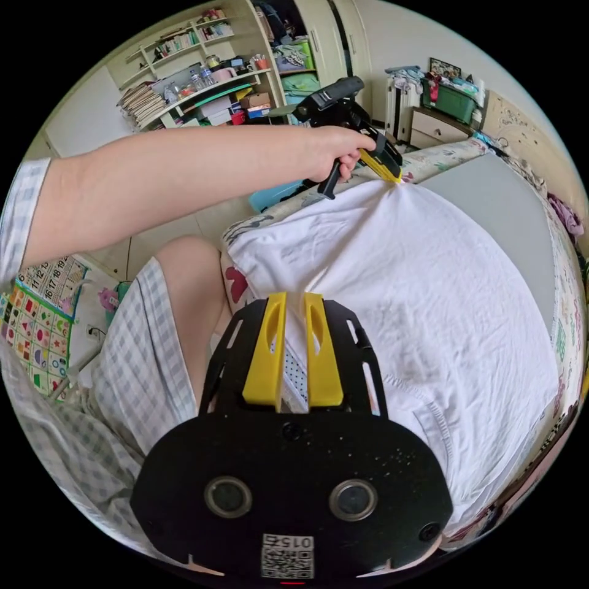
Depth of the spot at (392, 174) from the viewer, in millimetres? Close to 273 millimetres.
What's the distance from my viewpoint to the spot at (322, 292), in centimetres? The camera is 23.1 centimetres from the spot at (322, 292).
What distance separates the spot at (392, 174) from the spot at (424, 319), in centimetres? approx 30.0 centimetres
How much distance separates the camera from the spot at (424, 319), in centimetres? About 19.5 centimetres.
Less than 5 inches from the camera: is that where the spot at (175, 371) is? Nope
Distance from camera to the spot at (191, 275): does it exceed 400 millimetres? Nope
